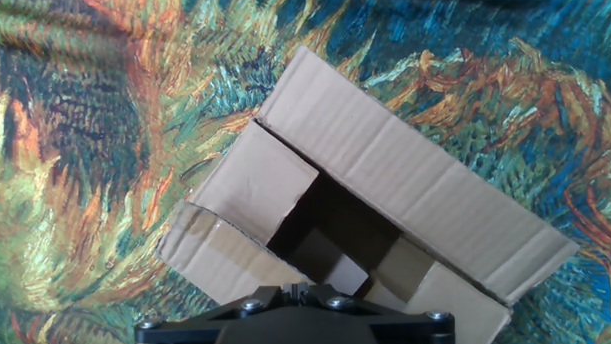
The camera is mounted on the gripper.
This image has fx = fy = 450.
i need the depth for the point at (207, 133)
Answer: 432 millimeters
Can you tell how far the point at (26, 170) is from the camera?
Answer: 434 millimeters
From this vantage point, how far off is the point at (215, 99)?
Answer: 433 millimeters
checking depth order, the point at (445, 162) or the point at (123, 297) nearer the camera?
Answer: the point at (445, 162)
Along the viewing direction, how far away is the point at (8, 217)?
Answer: 434 millimeters
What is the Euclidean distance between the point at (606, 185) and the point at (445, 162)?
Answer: 258 millimeters
